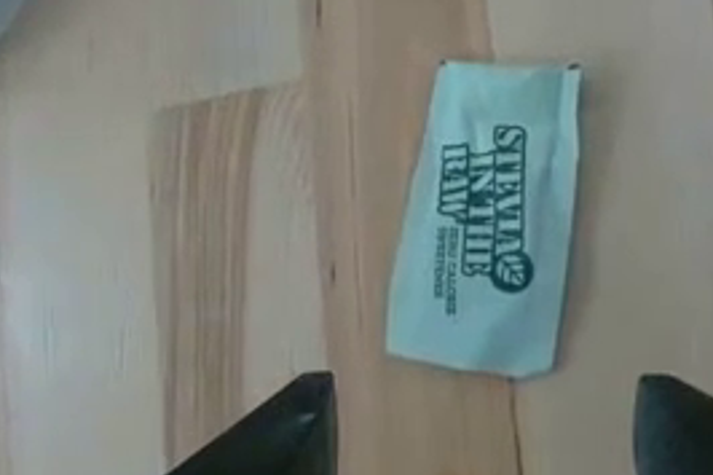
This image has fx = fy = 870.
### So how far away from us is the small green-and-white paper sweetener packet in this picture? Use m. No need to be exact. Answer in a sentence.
Along the camera's viewing axis, the small green-and-white paper sweetener packet is 0.17 m out.

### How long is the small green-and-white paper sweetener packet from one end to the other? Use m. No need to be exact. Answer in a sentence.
End to end, the small green-and-white paper sweetener packet spans about 0.06 m.

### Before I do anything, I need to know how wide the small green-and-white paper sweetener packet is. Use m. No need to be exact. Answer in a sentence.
The real-world width of the small green-and-white paper sweetener packet is close to 0.03 m.

